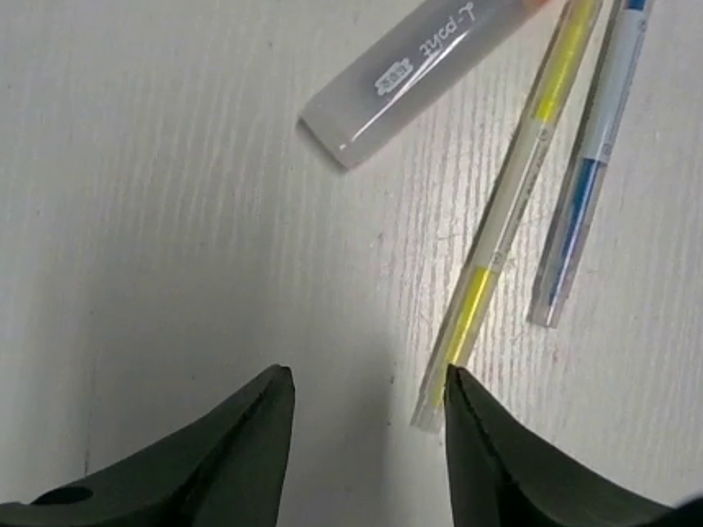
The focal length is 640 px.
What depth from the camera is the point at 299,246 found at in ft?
0.659

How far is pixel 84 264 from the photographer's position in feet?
0.657

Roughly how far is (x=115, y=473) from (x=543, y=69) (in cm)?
17.4

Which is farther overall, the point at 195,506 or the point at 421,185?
the point at 421,185

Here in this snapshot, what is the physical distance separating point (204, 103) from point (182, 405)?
93mm

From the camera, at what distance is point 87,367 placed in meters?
0.199

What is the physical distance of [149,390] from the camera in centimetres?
19.8

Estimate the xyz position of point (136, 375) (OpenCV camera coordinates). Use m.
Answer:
(-0.066, 0.035, 0.199)

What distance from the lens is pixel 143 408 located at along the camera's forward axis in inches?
7.80

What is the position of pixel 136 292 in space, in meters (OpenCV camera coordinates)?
(-0.065, 0.009, 0.200)

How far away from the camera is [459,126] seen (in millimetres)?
203

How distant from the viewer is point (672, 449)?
198 mm

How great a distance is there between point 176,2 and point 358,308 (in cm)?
10.9

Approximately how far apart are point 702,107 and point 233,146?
150 millimetres

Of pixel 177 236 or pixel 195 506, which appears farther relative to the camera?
pixel 177 236

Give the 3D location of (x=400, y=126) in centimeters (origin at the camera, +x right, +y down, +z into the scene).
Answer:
(1.5, -4.2, 20.0)

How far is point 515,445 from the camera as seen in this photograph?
0.305 ft

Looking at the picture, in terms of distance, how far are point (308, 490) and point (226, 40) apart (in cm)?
14.1

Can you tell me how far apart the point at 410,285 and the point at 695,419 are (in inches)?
4.08

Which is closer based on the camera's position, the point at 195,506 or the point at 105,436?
the point at 195,506

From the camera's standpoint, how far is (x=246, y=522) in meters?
0.106
